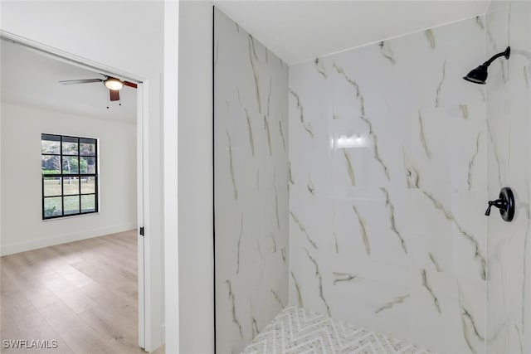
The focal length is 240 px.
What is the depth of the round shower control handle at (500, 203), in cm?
111.7
